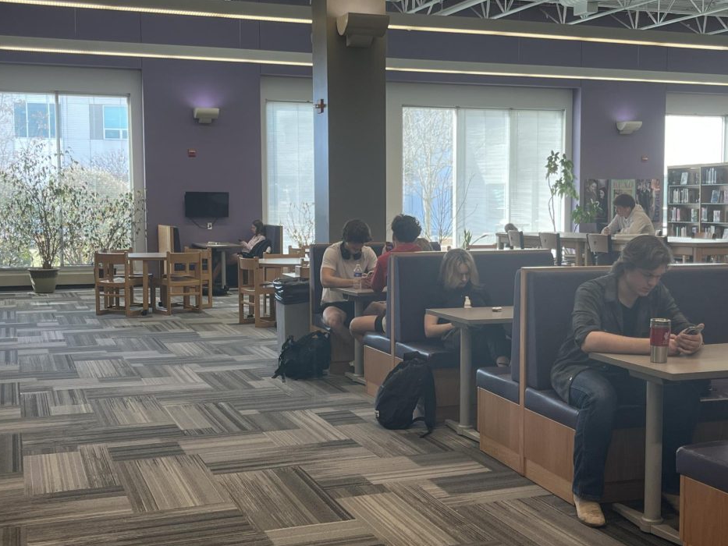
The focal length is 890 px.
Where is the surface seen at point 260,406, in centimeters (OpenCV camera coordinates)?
(-69, 89, 594)

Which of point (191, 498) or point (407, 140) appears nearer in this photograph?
point (191, 498)

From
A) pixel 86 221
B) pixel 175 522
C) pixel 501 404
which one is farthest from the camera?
pixel 86 221

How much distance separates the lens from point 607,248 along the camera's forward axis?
1096cm

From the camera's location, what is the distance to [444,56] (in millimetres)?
15734

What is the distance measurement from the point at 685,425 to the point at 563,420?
50 cm

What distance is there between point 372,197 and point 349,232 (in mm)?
1698

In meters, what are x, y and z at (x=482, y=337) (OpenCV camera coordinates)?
(0.69, 0.38, 5.17)

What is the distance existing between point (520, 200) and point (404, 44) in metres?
3.88

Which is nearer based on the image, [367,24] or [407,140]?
[367,24]

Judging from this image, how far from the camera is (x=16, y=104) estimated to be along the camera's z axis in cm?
1399

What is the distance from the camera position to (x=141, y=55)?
1203 cm

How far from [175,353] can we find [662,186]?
40.8ft

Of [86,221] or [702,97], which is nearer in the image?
[86,221]

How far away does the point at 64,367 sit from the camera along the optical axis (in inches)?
290

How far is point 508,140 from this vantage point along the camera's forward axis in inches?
670

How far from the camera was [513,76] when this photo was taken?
610 inches

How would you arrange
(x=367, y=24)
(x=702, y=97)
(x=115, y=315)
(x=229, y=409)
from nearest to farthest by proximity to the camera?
(x=229, y=409)
(x=367, y=24)
(x=115, y=315)
(x=702, y=97)

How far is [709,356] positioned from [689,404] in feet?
1.17

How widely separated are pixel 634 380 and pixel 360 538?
1.37 metres

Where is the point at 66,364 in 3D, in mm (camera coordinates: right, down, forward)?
(-2508, 774, 7511)

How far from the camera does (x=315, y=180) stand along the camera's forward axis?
862cm

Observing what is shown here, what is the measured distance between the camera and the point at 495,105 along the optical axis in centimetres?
1676
